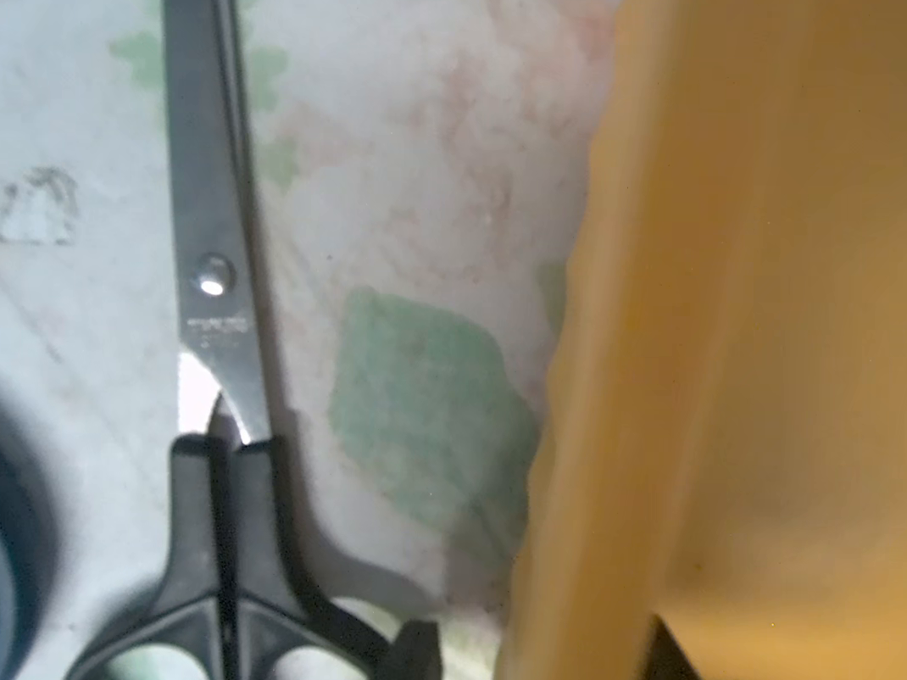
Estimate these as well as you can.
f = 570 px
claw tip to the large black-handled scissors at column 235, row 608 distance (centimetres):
4.9
